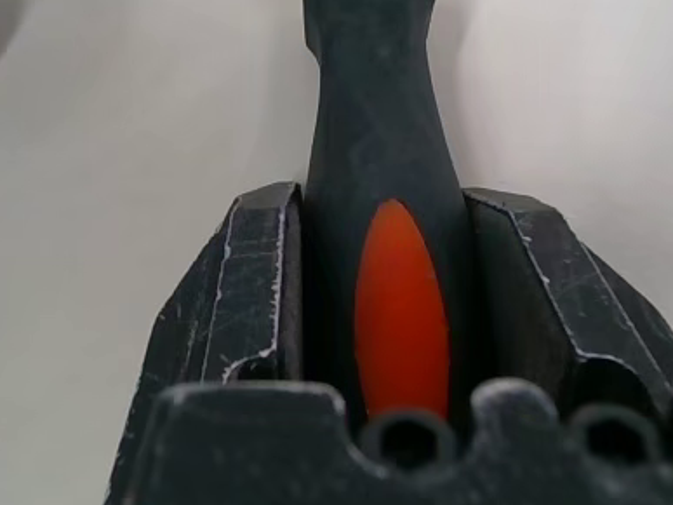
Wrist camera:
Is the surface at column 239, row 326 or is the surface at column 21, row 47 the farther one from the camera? The surface at column 21, row 47.
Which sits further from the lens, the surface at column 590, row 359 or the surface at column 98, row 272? The surface at column 98, row 272.
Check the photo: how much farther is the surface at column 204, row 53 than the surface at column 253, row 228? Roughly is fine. Approx. 0.03 m.
